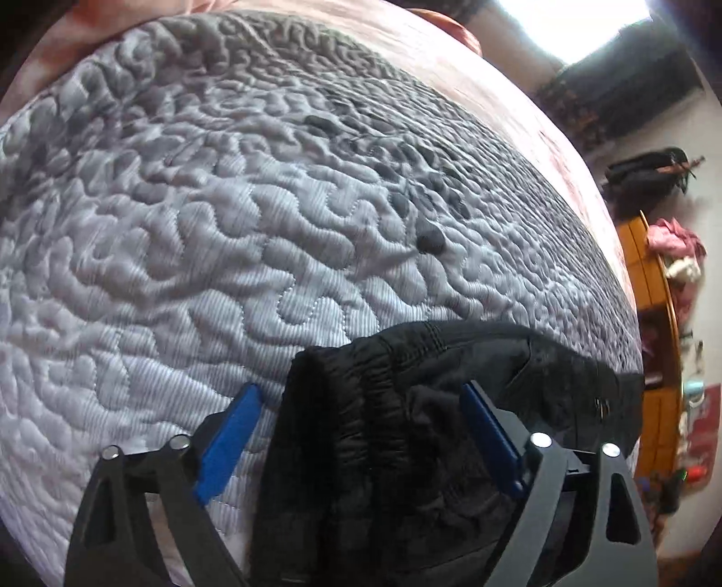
Depth estimate for the point at (x=200, y=412), please. [millimetres] Reply in plain English.
=> Somewhere near 95 mm.
Tell me the distance from the viewpoint to the point at (x=150, y=158). [millimetres] Reply in plain English.
=> The point at (x=150, y=158) sits about 106 mm away.
depth from camera for the point at (x=344, y=247)
[millimetres] Reply in plain English.
=> I'd say 145 mm.
What's the distance from my viewpoint to the point at (x=368, y=458) in millimetres? Reply in plain English.
=> Depth: 117 mm.
How far from the camera would you say the point at (x=366, y=349) is in millimetres? Reply in plain English.
=> It's about 127 mm away.
Which of the point at (x=312, y=215) and the point at (x=125, y=329) is at the greater distance from the camera? Reply in plain English.
=> The point at (x=312, y=215) is the farther one.
